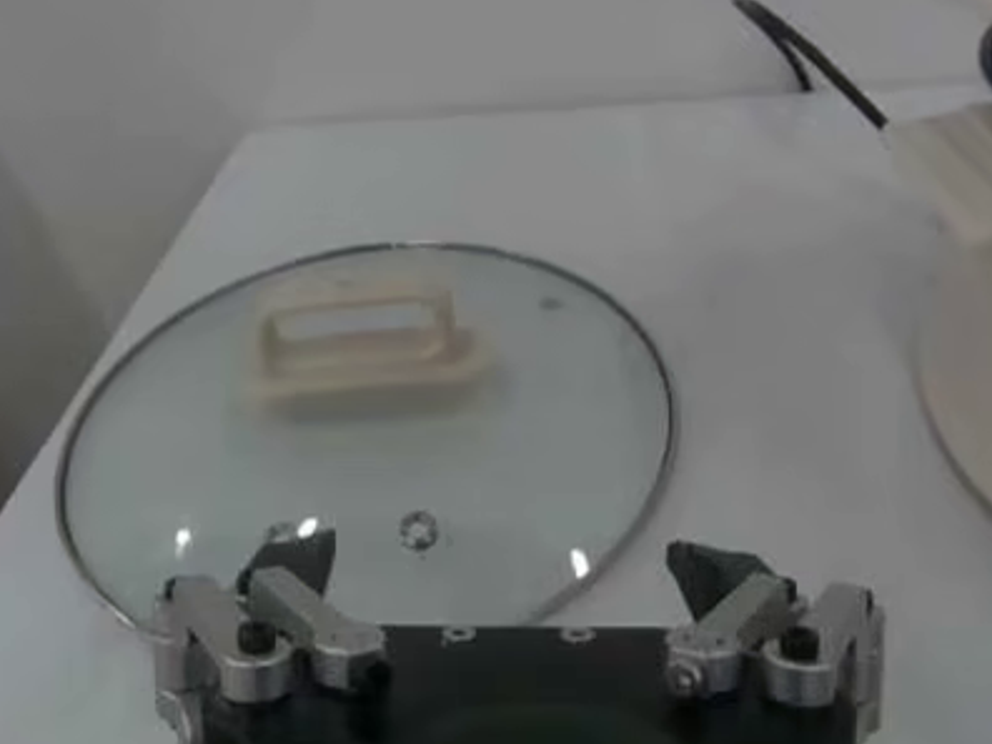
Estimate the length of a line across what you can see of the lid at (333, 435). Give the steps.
Real span ≈ 27.5 cm
Opposite edges: (67, 439), (671, 431)
Apparent span = √((671 - 67)² + (439 - 431)²) = 604 px
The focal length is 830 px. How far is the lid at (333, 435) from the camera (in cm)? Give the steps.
Distance from the camera = focal length × real span / apparent span = 830 × 27.5 / 604 = 37.8 cm
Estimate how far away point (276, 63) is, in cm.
63.6
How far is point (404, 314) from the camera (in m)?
0.38
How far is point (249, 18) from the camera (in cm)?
61.4
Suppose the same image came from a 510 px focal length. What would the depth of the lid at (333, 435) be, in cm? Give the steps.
Distance from the camera = focal length × real span / apparent span = 510 × 27.5 / 604 = 23.2 cm
